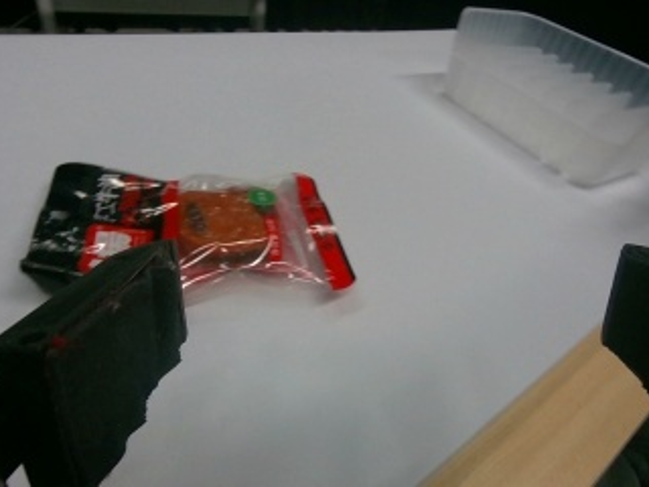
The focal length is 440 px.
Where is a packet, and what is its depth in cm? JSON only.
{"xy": [246, 226], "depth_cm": 24.6}
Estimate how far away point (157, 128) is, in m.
0.34
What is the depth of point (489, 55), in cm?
48.7
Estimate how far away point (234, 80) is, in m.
0.44
